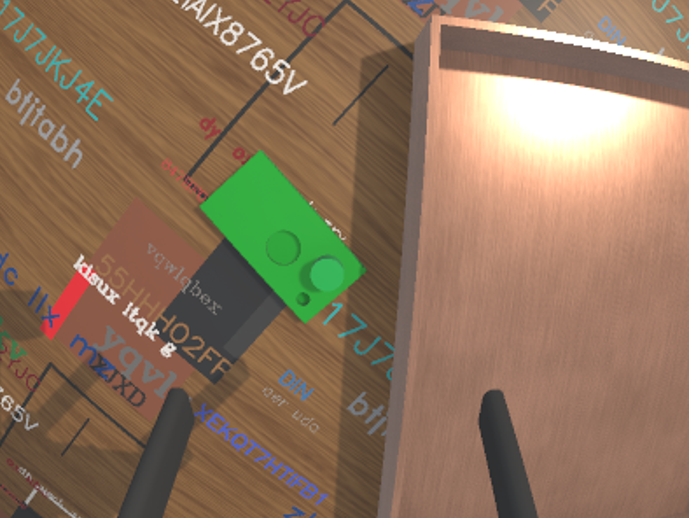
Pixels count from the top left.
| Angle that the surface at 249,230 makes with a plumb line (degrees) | 90 |
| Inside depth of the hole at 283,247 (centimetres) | 0.4 |
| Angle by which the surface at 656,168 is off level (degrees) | 0 |
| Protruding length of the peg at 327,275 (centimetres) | 1.2 |
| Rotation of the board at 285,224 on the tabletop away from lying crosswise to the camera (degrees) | 49 |
